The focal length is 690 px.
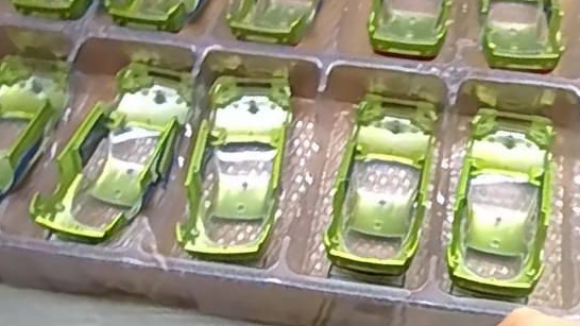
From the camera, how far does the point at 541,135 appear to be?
1.407 feet

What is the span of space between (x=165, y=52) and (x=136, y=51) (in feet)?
0.061

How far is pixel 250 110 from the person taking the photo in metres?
0.469

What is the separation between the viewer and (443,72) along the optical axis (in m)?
0.421

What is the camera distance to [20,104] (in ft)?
1.644

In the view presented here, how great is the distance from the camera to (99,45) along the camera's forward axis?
0.471m

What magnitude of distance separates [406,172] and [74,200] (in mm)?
203

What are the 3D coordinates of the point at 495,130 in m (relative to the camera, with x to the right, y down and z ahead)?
(0.134, -0.022, 0.441)

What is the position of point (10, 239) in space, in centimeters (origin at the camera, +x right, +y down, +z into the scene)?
(-15.0, 4.2, 40.0)

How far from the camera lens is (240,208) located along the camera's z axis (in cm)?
43.3

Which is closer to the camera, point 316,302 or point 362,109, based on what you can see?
point 316,302

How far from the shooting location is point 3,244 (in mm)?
401

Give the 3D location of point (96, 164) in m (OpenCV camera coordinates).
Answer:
(-0.119, 0.001, 0.454)

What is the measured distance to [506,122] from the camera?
440mm

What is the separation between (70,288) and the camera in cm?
42.6

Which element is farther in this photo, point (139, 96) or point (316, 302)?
point (139, 96)

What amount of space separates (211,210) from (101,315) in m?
0.087

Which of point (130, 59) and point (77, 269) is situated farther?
point (130, 59)

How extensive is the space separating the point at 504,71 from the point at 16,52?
33.5 cm

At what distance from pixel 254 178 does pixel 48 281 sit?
133 millimetres

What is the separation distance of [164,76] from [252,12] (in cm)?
7.6
